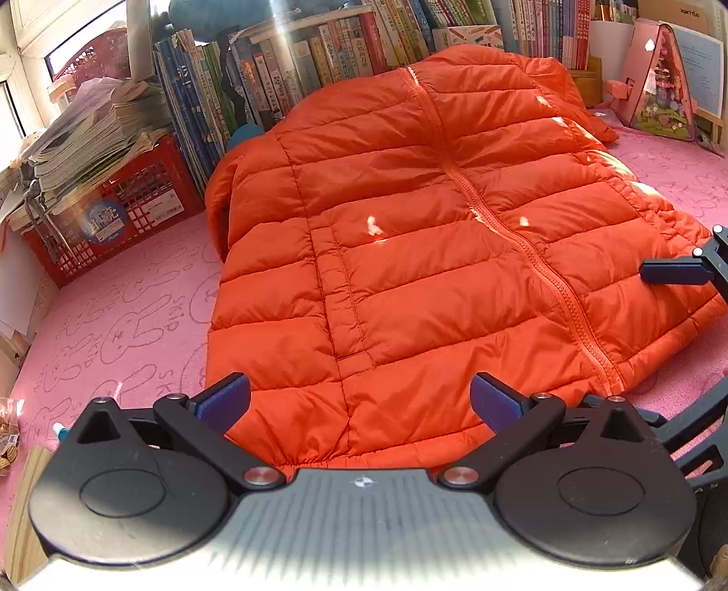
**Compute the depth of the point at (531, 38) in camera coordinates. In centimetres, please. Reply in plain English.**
Looking through the camera, the point at (531, 38) is about 45.3 centimetres away.

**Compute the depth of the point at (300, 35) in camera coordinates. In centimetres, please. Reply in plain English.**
Looking through the camera, the point at (300, 35) is about 41.6 centimetres away.

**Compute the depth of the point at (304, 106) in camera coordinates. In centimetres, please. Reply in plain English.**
Looking through the camera, the point at (304, 106) is about 36.3 centimetres away.

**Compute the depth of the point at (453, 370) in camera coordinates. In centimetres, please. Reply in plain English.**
Looking through the camera, the point at (453, 370) is about 17.2 centimetres away.

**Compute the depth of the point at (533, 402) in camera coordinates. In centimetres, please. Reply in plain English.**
Looking through the camera, the point at (533, 402) is about 9.4 centimetres away.

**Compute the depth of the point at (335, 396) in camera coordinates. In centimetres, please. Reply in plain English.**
Looking through the camera, the point at (335, 396) is about 17.5 centimetres away.

